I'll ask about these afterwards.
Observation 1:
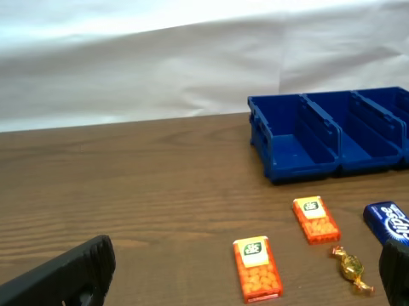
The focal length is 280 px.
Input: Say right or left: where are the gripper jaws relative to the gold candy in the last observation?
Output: Left.
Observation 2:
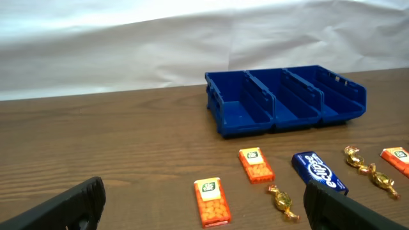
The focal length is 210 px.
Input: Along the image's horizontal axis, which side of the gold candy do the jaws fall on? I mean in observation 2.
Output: Left.
